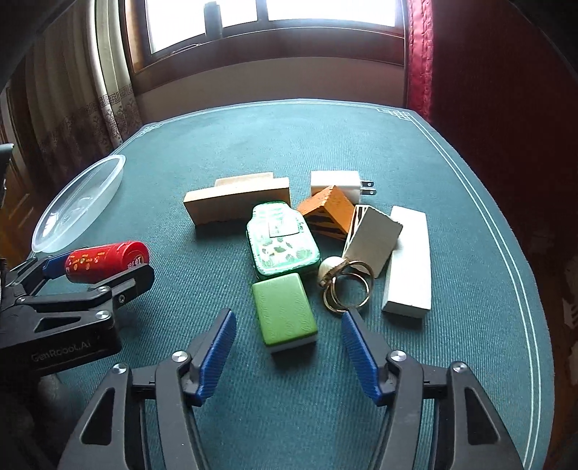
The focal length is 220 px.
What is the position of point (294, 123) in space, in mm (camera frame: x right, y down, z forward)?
(7, -222, 332)

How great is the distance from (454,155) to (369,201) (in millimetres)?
233

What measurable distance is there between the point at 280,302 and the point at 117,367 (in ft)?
0.29

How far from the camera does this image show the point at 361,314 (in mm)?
131

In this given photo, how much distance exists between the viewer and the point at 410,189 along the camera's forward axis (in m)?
0.20

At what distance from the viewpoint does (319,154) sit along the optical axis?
0.26 metres

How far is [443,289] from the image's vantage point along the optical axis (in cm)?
13.4

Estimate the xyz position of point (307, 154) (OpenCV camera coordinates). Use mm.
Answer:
(22, -124, 256)

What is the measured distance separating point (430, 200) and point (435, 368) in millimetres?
184

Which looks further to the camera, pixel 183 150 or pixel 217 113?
pixel 217 113

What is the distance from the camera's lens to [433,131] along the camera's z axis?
323mm

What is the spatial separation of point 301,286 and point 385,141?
280 mm

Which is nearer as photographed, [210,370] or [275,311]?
[210,370]

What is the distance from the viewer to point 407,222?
15.5cm

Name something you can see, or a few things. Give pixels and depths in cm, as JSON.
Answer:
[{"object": "green block", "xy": [284, 312], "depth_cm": 11.6}]

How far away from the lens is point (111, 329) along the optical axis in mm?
68

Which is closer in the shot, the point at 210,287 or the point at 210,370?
the point at 210,370

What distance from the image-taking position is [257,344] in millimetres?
124
